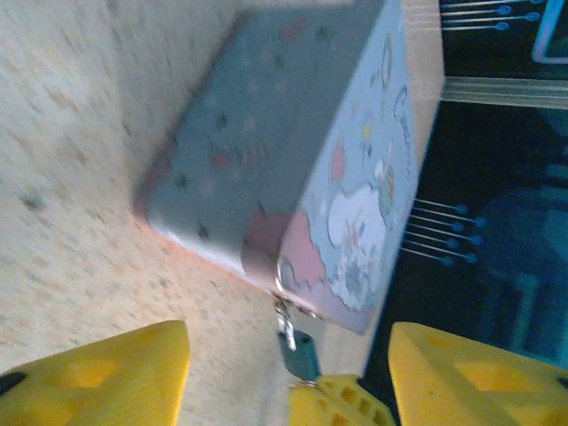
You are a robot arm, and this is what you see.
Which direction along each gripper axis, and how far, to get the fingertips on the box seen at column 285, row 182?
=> Left by 0.002m, up by 0.029m, forward by 0.040m
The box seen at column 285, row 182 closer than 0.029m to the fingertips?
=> No
